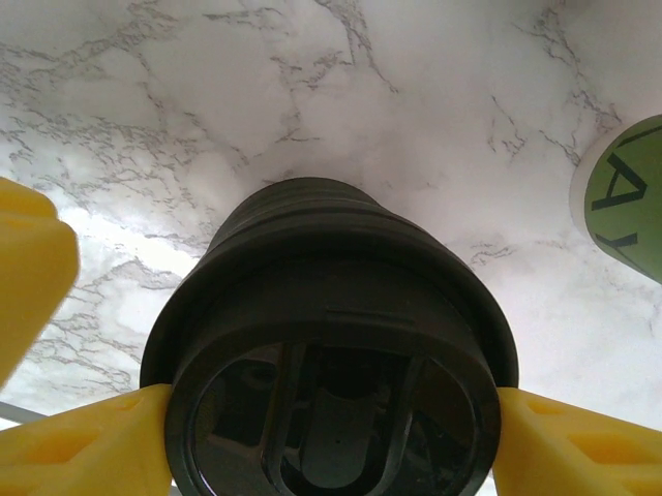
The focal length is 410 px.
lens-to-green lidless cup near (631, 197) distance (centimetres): 14.9
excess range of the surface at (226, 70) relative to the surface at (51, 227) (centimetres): 7.3
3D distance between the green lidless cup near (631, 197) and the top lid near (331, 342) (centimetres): 14.1
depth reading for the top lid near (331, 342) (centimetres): 7.1
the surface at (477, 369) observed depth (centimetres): 7.5
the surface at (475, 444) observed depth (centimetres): 8.3
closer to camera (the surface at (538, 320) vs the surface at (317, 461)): surface at (317, 461)
